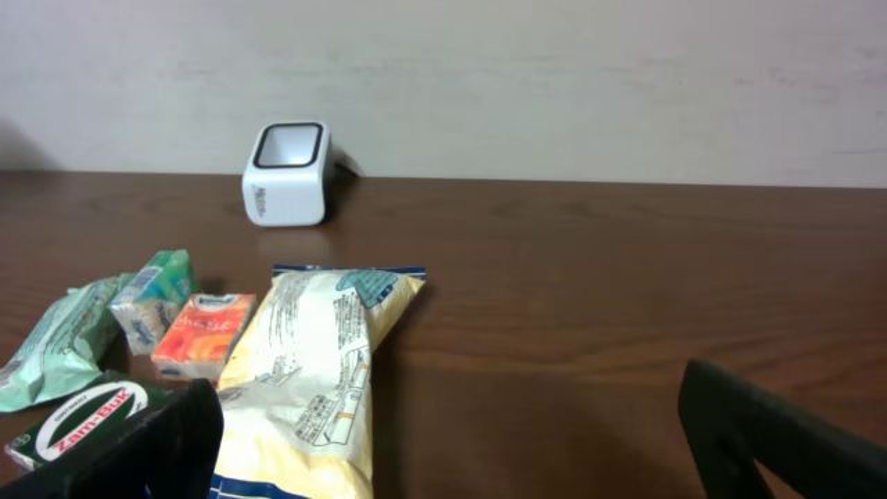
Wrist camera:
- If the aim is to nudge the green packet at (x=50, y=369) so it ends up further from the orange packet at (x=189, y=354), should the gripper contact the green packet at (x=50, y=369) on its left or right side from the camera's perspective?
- Right
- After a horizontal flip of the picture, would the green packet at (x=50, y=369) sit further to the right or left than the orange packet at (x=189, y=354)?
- Right
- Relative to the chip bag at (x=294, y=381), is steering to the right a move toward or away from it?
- Away from
